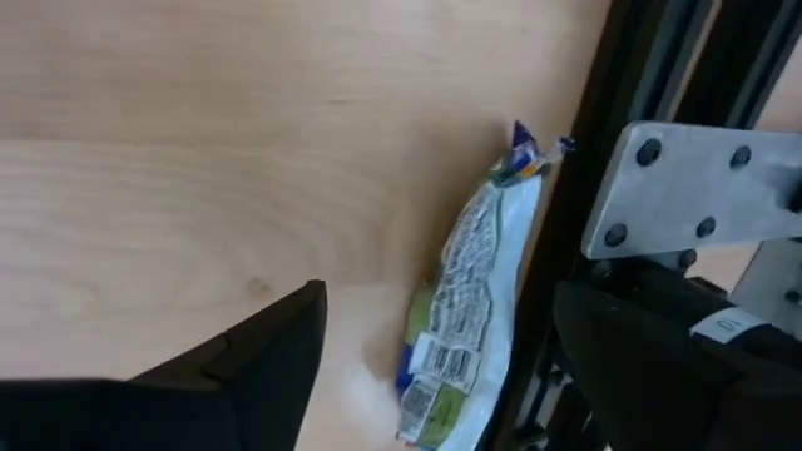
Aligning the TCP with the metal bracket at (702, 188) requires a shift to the right.
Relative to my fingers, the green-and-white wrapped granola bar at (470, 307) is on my right.
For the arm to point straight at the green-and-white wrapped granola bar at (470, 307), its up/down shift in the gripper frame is 23 millimeters down.
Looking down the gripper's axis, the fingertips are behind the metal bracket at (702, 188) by 58 millimeters.
